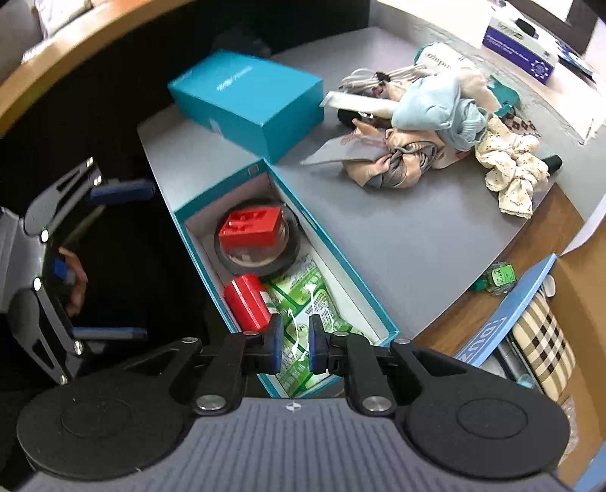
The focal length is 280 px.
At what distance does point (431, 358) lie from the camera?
3.16 inches

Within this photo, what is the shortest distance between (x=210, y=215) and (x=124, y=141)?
0.820 ft

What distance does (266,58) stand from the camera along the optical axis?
0.353 metres

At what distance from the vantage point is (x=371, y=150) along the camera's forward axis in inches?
8.69

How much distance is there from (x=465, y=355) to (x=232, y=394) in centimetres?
20.8

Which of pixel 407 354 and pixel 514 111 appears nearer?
pixel 407 354

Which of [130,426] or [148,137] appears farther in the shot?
[148,137]

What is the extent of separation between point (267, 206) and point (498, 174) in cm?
22.2

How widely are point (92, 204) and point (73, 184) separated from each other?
2.8 centimetres

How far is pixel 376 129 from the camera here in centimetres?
24.3

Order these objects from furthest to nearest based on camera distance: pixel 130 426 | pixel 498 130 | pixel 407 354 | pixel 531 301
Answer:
pixel 498 130 > pixel 531 301 > pixel 407 354 > pixel 130 426

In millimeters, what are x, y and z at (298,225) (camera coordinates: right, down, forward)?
(4, -23, 222)

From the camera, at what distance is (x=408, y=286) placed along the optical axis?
8.39 inches

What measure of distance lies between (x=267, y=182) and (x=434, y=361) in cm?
19.1

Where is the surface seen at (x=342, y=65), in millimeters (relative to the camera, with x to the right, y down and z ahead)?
(68, -267, 330)

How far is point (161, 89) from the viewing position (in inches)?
12.12

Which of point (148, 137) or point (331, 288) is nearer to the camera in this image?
point (331, 288)

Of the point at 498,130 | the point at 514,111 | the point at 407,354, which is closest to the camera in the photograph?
the point at 407,354

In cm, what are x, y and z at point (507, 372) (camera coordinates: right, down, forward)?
(19.8, 10.8, 18.9)

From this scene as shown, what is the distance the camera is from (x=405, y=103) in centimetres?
21.4

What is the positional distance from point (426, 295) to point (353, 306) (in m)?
0.062

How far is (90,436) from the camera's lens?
0.037m

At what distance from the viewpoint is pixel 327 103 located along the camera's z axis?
254 mm
